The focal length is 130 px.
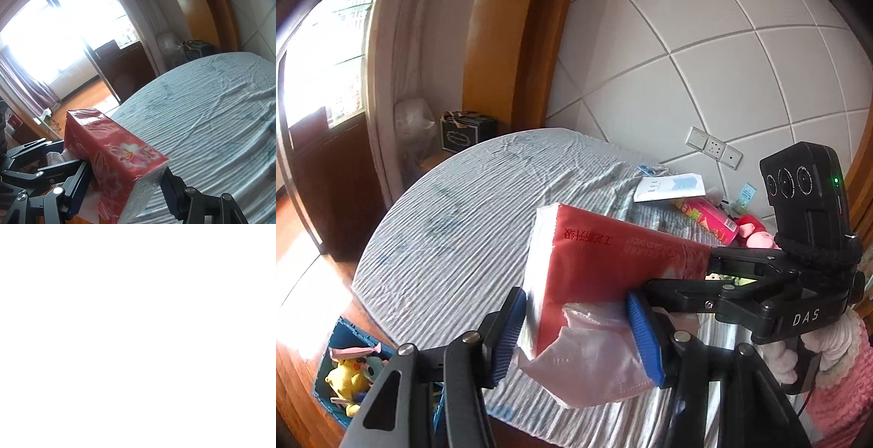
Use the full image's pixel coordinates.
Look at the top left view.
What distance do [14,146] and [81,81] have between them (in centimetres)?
269.4

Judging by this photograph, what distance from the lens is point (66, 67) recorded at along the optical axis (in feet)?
11.16

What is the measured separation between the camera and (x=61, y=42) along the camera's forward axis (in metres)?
2.96

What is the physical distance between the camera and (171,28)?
134.1cm

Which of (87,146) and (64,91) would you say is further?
(64,91)

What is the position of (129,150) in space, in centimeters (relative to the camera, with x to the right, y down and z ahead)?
(-0.6, 2.8, 9.4)

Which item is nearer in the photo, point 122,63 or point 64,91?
point 122,63

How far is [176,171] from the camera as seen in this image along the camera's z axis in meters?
0.27

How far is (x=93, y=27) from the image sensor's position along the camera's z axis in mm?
1383

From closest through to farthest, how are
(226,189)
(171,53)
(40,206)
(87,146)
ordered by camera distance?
(40,206)
(87,146)
(226,189)
(171,53)

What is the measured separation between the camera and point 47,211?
0.141ft

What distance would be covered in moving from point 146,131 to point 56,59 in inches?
158.02

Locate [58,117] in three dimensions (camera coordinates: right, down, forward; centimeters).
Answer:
(-209.0, 9.1, 306.0)

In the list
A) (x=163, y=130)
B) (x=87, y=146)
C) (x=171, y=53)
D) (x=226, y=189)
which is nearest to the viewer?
(x=87, y=146)

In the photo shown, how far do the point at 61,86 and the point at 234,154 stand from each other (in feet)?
14.16

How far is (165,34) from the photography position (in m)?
1.28

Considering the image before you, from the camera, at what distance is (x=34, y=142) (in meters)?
0.16

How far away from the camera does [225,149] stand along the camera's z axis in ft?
0.84

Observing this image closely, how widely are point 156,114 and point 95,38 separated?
1497mm

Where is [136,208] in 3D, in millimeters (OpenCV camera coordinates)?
(1, 83, 94)

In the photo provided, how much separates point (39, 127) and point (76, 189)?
2436mm

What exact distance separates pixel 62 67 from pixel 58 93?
856 mm

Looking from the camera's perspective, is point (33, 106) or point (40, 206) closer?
point (40, 206)
